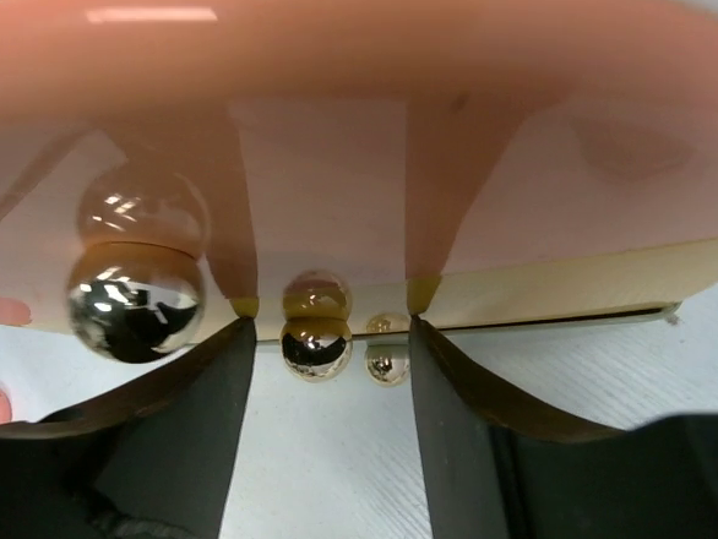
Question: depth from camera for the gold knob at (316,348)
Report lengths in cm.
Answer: 15.4

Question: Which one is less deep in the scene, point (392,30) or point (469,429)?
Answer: point (392,30)

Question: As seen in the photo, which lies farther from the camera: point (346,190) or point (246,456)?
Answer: point (246,456)

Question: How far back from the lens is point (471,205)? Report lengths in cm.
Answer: 8.6

